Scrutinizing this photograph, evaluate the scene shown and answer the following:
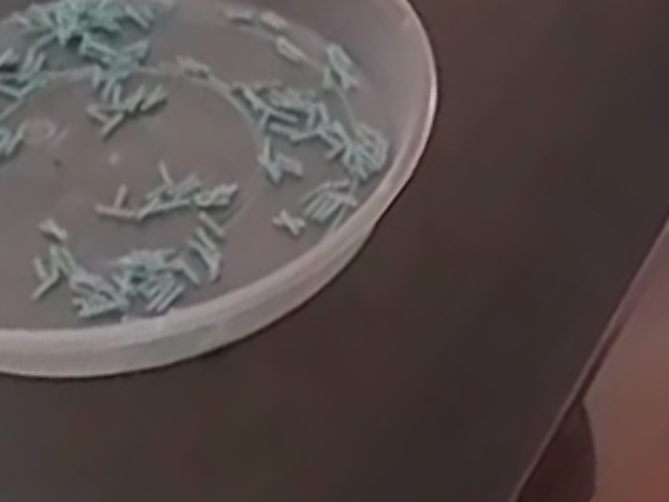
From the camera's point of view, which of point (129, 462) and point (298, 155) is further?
point (298, 155)

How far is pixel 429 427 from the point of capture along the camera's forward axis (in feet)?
1.402

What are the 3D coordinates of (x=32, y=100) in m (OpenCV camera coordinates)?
(-0.119, -0.060, 0.518)

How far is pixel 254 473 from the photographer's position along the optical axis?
411mm

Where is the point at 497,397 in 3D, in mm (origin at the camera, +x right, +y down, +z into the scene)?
(55, 50, 436)

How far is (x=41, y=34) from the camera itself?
0.547 metres

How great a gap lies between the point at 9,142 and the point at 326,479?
0.187m

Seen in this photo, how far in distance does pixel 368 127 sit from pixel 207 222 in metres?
0.074

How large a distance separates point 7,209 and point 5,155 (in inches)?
1.21

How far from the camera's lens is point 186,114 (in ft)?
1.662

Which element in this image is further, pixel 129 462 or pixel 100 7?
pixel 100 7

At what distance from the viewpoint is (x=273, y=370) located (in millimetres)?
420

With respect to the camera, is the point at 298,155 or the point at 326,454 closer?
the point at 326,454

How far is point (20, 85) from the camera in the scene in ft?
1.724

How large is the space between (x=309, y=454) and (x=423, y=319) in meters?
0.061

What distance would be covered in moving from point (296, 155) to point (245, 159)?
0.063ft

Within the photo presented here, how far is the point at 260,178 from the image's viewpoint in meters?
0.482

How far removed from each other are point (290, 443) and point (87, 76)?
0.628 ft

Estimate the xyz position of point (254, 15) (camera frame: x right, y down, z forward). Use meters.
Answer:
(-0.034, -0.100, 0.551)

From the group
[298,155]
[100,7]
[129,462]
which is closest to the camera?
[129,462]

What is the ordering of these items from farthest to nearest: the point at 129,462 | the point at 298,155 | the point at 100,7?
the point at 100,7
the point at 298,155
the point at 129,462

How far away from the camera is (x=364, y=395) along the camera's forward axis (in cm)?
42.5

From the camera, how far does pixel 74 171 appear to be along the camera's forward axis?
48.8 centimetres
